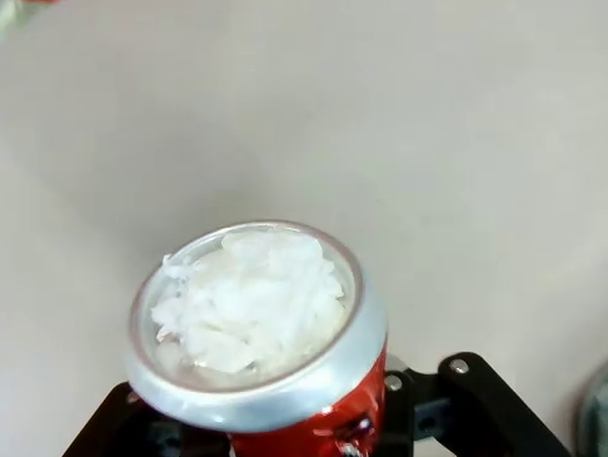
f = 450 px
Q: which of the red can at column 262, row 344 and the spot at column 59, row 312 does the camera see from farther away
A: spot at column 59, row 312
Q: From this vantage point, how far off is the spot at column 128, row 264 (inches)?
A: 8.4
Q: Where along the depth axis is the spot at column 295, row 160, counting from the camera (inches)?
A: 8.3
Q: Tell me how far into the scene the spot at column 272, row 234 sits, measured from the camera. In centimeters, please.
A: 9.6
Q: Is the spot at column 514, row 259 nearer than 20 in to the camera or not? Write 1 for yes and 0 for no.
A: 1
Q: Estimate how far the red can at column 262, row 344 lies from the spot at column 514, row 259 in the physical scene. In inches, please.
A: 7.2
